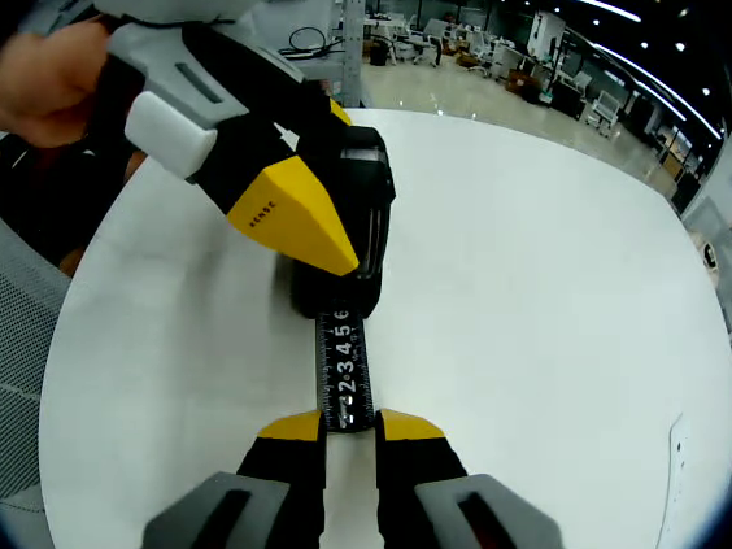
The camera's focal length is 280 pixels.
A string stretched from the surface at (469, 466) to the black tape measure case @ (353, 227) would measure 13 cm.
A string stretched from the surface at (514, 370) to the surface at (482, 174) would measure 20 cm.
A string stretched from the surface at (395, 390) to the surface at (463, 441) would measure 5 cm.
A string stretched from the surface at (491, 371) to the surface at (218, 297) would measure 17 cm.
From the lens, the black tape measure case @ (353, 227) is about 11 cm away.
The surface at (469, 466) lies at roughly 11 cm from the camera.
